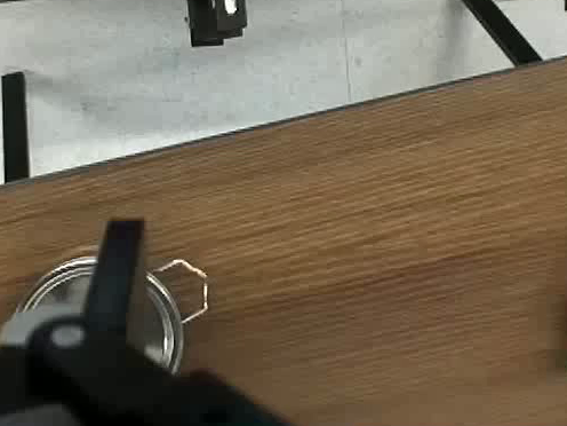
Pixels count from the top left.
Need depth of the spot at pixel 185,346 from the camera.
528 mm

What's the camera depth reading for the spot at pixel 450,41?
1246 mm

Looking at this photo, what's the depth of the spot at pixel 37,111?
1185 mm

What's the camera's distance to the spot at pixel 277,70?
1221 mm

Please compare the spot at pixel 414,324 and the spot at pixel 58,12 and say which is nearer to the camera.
the spot at pixel 414,324

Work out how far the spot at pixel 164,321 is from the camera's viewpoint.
494 mm

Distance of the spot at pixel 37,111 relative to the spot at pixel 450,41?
616 mm

